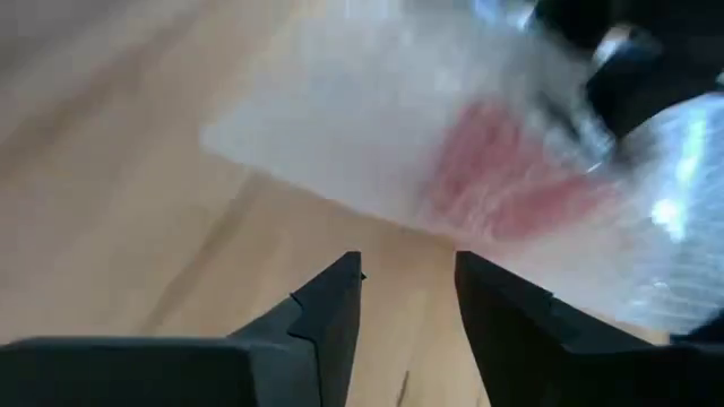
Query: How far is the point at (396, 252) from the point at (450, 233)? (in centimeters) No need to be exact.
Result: I get 4 cm.
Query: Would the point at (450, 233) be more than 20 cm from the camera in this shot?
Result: yes
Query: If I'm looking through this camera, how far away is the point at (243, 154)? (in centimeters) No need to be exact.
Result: I'd estimate 21 cm.
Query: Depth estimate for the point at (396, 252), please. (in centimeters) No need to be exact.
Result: Depth: 22 cm.
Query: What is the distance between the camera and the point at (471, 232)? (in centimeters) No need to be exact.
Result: Roughly 24 cm.
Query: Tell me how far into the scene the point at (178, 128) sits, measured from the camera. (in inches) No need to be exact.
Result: Approximately 8 in.
